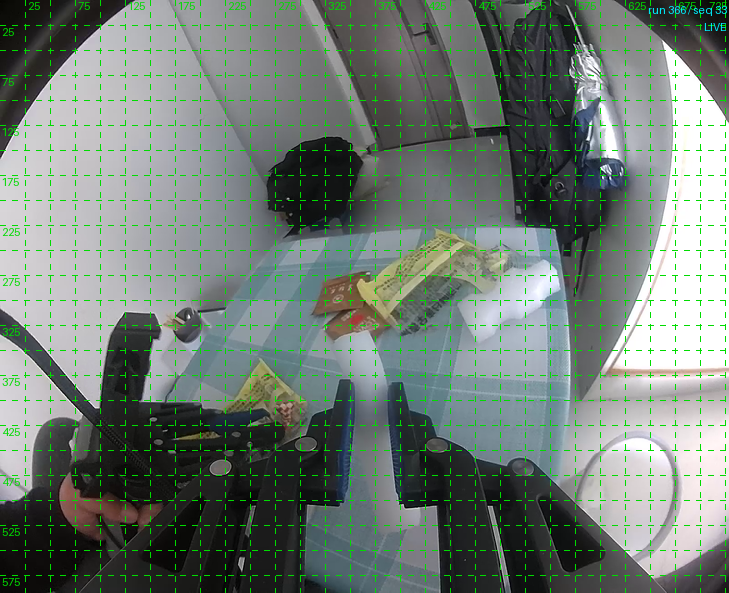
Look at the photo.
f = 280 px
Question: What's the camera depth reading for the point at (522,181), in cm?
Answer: 40.2

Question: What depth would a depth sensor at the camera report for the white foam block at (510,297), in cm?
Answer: 20.5

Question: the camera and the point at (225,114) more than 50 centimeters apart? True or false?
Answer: True.

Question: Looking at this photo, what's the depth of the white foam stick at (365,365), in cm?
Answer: 14.4

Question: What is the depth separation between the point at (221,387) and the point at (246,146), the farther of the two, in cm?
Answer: 82.2

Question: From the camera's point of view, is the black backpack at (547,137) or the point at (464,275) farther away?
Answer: black backpack at (547,137)

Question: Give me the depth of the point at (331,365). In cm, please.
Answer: 26.5

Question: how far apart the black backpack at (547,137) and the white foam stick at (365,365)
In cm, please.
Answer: 44.1

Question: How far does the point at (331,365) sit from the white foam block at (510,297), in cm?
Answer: 17.3

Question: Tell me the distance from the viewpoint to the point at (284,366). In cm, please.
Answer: 28.6

